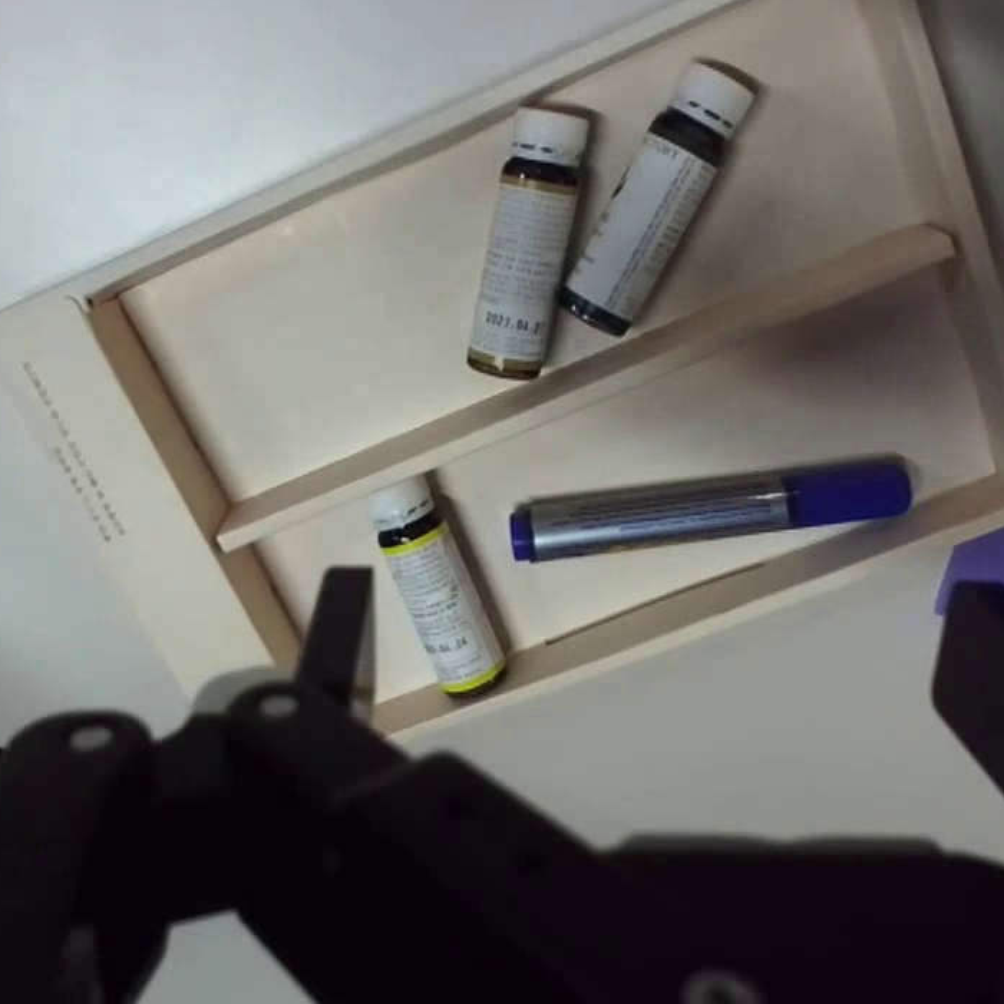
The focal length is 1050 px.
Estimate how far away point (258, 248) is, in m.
0.333
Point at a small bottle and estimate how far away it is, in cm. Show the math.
Pixel: (445, 601)
Edge pixels: (392, 487), (479, 690)
Size in pixels = √((479 − 392)² + (690 − 487)²) = 221 px
Real size ≈ 7.4 cm
Distance from the camera = focal length × real size / size in pixels = 1050 × 7.4 / 221 = 35.2 cm
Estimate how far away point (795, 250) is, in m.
0.326
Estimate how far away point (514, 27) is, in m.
0.311
